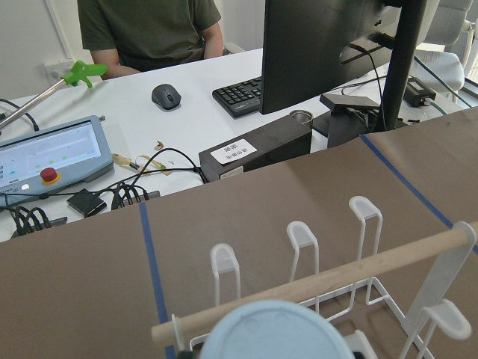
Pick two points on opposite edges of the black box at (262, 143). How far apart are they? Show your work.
Actual size ≈ 23.7 cm
Opposite edges: (200, 162), (310, 130)
Size in pixels = sqrt((310 - 200)^2 + (162 - 130)^2) = 115 px
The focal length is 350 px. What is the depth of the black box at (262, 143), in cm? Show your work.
Distance from the camera = focal length * actual size / size in pixels = 350 * 23.7 / 115 = 72.1 cm
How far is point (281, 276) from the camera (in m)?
0.432
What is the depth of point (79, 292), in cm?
43.1
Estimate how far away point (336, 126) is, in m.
0.766
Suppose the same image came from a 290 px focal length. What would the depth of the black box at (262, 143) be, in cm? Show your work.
Distance from the camera = focal length * actual size / size in pixels = 290 * 23.7 / 115 = 59.8 cm
